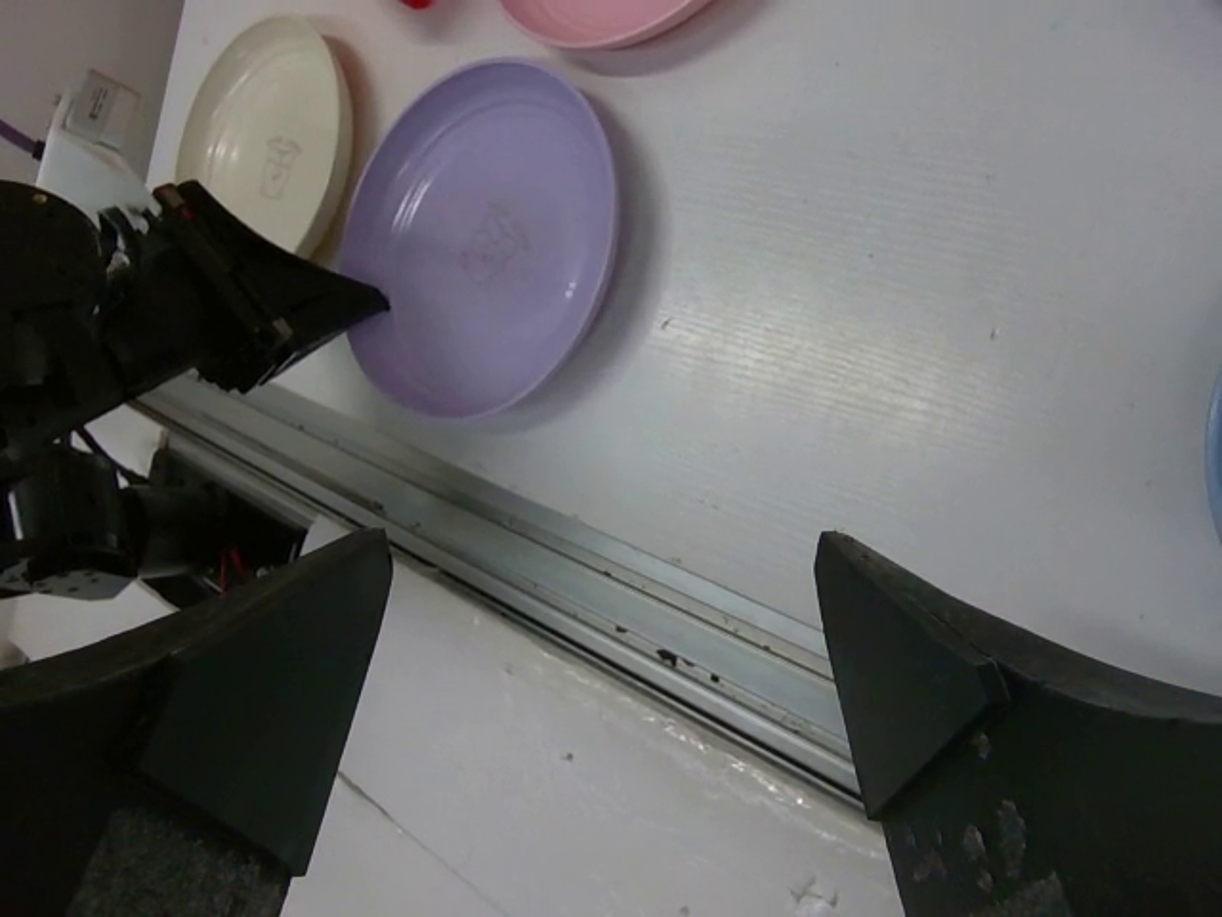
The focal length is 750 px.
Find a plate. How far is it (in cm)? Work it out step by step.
Location: (482, 228)
Endpoints: (423, 414), (538, 68)
Span in pixels = √((538 − 423)² + (414 − 68)²) = 365 px
True span ≈ 19.9 cm
Distance from the camera = focal length × true span ÷ span in pixels = 750 × 19.9 ÷ 365 = 40.9 cm
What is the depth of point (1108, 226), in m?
0.27
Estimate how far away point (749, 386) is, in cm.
34.0
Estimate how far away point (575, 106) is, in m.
0.39
